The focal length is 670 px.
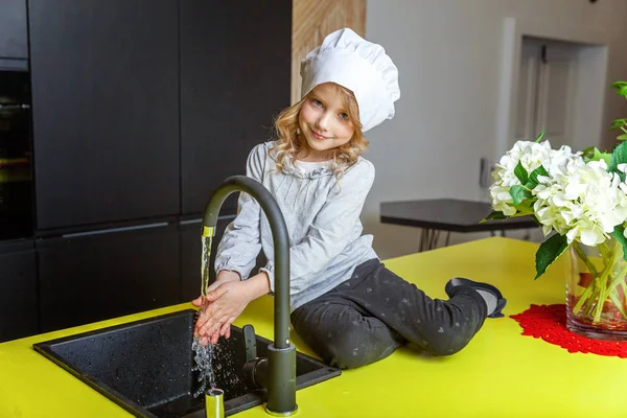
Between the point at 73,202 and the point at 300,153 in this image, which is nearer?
the point at 300,153

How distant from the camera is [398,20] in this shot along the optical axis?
390 cm

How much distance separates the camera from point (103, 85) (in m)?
2.18

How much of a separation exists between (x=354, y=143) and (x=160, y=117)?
45.3 inches

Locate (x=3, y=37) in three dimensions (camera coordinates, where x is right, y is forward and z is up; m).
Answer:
(-0.91, 1.97, 0.50)

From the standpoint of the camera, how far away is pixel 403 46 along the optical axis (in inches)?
156

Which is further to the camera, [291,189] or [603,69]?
[603,69]

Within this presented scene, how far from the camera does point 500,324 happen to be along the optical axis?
4.73 ft

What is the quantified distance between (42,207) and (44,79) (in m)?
0.39

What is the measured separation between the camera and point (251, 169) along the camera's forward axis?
1.44 metres

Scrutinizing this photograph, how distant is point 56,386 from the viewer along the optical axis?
39.7 inches

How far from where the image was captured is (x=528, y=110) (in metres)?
5.42

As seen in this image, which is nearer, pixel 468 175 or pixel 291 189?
pixel 291 189

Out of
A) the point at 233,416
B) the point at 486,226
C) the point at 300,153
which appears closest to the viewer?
the point at 233,416

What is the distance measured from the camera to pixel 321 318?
1.23 meters

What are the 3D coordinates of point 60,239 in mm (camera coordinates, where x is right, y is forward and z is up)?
(-813, 2154, -99)

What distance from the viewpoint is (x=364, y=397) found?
1029mm

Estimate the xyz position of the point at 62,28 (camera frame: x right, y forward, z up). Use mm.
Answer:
(-774, 2068, 555)

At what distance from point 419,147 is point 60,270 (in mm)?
2636

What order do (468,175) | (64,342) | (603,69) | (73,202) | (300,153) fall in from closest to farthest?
1. (64,342)
2. (300,153)
3. (73,202)
4. (468,175)
5. (603,69)

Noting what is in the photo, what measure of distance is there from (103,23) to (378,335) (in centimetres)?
149

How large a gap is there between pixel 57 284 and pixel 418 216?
164cm

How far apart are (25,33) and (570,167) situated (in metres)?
1.61
